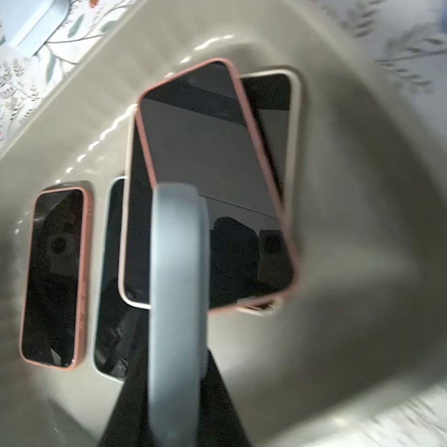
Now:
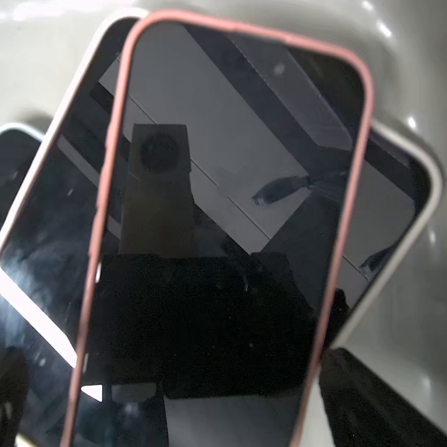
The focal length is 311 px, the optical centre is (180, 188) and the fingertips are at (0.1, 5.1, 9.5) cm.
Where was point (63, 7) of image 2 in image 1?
[118, 122]
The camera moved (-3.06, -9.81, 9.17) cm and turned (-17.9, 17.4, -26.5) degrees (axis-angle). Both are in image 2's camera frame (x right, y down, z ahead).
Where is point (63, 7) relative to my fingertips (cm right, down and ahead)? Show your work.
In image 1: (118, 122)
Lens distortion: small
With the camera's turn undone = (118, 122) rotated by (17.9, -17.4, 26.5) degrees = (69, -55)
Parallax in y = -55 - 7 = -62 px
Pixels from centre = -55 - 188 = -243 px
Depth = (focal length · move down - pixels from centre · move ahead) / parallax = (311 · (-9.81) - (-243) · 9.17) / (-62) = (-3050.91 - (-2228.31)) / (-62) = -822.6 / (-62) = 13.3 cm
Right of the camera ≈ -4.9 cm
Down from the camera ≈ -7.3 cm
Offset = (right, down, depth) - fingertips = (-4.9, -7.3, 13.3) - (0.1, 5.1, 9.5) = (-5.0, -12.4, 3.8) cm
If I closed now, would that point be between the fingertips? no
